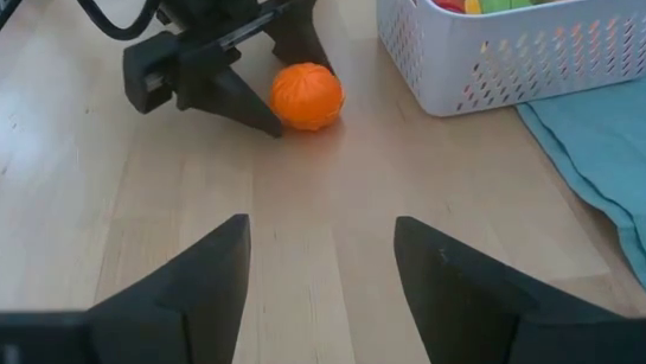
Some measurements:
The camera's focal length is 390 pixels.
Which direction, as seen by the camera, would carry the tupperware away from the orange fruit at x=306, y=95 rather than toward it: left or right?
right

Suppose a camera move to centre the tupperware is too large. Which side of centre will the tupperware end up on, left or right?
left

